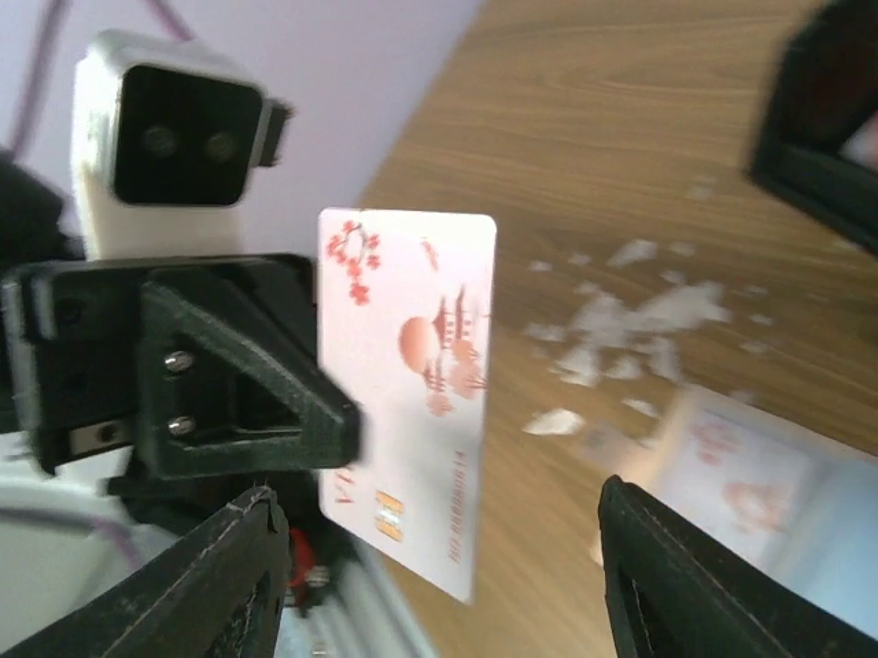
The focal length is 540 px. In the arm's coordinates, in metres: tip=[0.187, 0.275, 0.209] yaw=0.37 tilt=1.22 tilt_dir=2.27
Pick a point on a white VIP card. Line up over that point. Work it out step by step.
White VIP card: pixel (406, 277)
Going straight down, the gripper lands at: (772, 628)
Error right in the image ~ 0.000 m
Error up in the image ~ 0.049 m
Image right, in the arm's axes = (cos(yaw), sin(yaw)) = (cos(0.37), sin(0.37)) = (0.932, 0.362)
Image up, in the arm's axes = (-sin(yaw), cos(yaw)) = (-0.362, 0.932)
Move = error right * image right + error up * image up = 0.000 * (0.932, 0.362) + 0.049 * (-0.362, 0.932) = (-0.018, 0.046) m
Target = tip + move = (0.187, 0.275) + (-0.018, 0.046) = (0.169, 0.321) m
Distance to move = sqrt((-0.018)**2 + 0.046**2) = 0.049 m
Lined up already (within 0.02 m)? 0.049 >= 0.02, so no
